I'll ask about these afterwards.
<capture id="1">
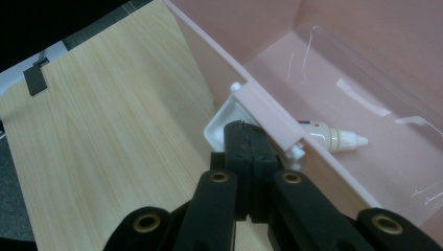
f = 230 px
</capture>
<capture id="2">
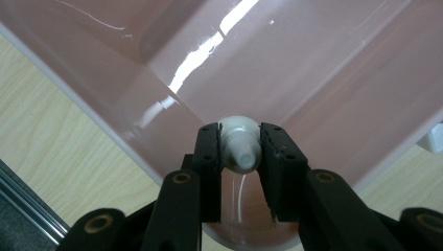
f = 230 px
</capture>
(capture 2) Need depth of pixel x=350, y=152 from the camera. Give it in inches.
3.8 inches.
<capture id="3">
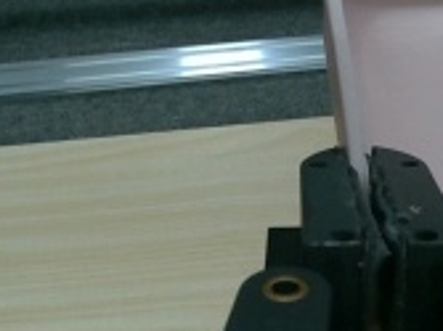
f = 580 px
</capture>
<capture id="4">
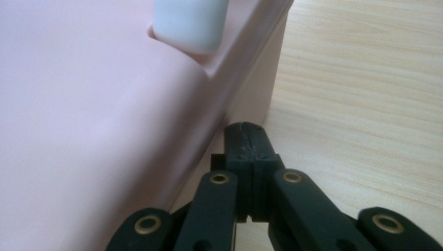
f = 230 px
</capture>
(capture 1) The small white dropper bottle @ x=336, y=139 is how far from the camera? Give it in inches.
It's about 7.6 inches away.
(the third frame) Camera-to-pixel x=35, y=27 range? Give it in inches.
Roughly 49.3 inches.
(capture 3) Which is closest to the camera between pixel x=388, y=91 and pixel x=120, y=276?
Pixel x=388, y=91 is nearer the lens.
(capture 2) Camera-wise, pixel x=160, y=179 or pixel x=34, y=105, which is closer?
Pretty sure it's pixel x=160, y=179.
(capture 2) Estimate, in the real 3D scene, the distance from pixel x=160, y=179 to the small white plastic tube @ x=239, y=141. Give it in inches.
Around 1.4 inches.
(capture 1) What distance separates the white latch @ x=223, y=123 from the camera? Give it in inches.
It's 3.8 inches away.
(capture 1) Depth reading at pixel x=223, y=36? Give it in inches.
8.1 inches, roughly.
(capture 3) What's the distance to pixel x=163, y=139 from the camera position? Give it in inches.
Approximately 12.7 inches.
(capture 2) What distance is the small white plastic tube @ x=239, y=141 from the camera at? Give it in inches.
3.8 inches.
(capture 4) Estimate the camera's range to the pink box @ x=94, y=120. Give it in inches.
Around 2.9 inches.
